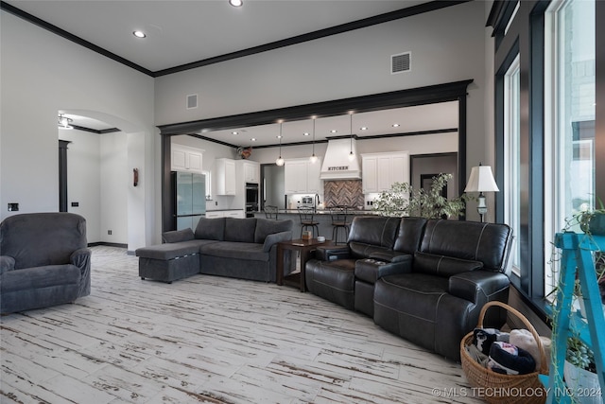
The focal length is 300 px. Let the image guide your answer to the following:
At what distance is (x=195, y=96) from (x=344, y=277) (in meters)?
4.61

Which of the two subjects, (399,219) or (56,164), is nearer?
(399,219)

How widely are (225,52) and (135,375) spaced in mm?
5056

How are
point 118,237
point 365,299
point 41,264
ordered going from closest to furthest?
1. point 365,299
2. point 41,264
3. point 118,237

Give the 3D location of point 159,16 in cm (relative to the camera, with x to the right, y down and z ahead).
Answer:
(-201, -260, 427)

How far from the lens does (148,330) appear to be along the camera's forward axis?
280 cm

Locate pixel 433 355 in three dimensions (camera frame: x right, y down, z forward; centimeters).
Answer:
(101, 118, 233)

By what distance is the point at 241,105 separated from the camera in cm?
545

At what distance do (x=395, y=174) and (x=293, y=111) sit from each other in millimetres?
4278

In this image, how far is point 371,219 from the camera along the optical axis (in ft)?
12.8

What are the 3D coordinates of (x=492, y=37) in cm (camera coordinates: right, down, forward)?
(217, -188, 346)

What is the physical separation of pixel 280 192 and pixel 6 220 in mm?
7679

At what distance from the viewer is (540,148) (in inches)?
89.0

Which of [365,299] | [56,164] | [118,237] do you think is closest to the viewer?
[365,299]

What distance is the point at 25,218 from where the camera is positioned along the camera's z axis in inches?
147

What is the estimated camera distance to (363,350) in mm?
2410

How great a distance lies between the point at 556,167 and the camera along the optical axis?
2201mm

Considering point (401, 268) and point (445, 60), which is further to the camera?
point (445, 60)

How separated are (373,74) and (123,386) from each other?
447 centimetres

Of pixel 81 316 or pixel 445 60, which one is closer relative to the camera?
pixel 81 316

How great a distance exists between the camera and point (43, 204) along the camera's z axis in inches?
173

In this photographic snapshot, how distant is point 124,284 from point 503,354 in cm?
455

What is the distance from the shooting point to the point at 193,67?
5.80 meters
